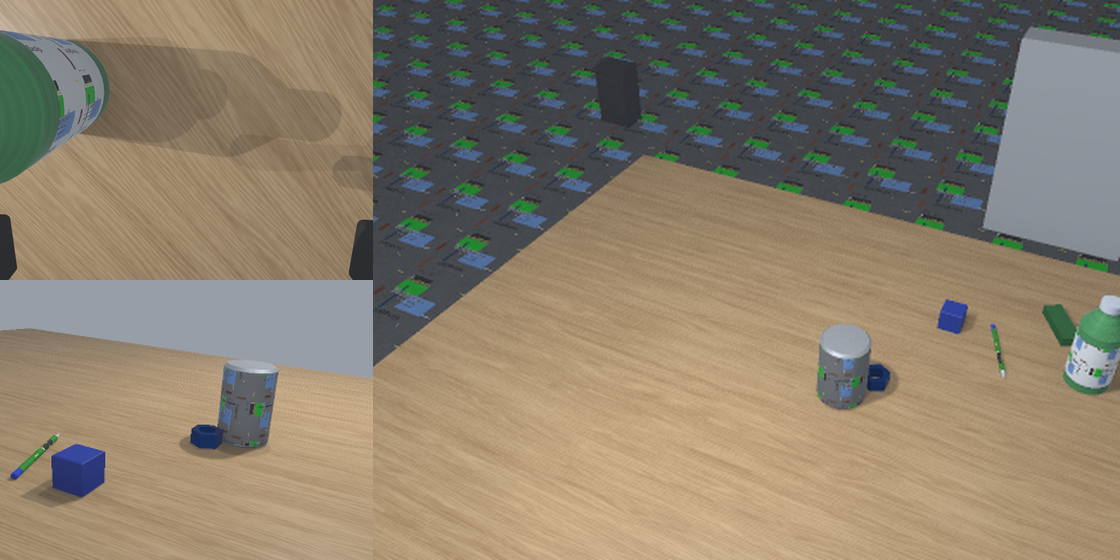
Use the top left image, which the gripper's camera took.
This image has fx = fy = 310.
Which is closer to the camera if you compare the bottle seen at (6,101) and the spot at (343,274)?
bottle seen at (6,101)

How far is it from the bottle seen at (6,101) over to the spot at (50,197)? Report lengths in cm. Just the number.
15.8

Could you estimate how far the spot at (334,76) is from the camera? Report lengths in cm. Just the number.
22.8

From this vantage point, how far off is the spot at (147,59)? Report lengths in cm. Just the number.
22.5

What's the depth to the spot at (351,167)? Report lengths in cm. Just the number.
24.5

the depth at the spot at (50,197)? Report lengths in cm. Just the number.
25.3

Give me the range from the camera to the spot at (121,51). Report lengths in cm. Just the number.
22.4

